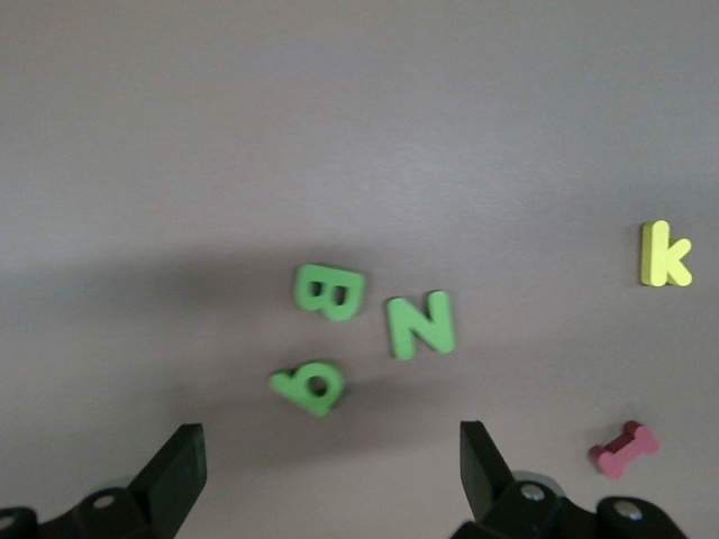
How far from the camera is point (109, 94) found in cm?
20.4

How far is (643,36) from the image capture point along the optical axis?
0.709ft

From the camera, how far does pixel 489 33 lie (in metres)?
0.211

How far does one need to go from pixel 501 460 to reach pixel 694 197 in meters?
0.194

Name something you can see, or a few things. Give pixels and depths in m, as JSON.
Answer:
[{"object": "yellow letter", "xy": [663, 254], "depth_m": 0.218}]

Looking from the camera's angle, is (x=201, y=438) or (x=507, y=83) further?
(x=507, y=83)

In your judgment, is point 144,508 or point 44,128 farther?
point 44,128

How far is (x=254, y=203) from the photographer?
21.2 centimetres

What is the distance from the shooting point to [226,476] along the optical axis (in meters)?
0.224

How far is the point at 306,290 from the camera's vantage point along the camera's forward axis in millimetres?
211

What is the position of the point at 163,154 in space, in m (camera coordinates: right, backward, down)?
(-0.095, -0.208, -0.056)

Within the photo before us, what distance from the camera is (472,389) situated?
8.95 inches

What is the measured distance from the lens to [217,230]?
0.697 ft

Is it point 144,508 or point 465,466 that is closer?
point 144,508

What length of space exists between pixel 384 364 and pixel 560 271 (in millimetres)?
103

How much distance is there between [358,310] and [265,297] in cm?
4.7

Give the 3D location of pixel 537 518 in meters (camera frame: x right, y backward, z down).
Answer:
(0.039, -0.095, 0.054)

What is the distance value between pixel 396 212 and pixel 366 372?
83 millimetres
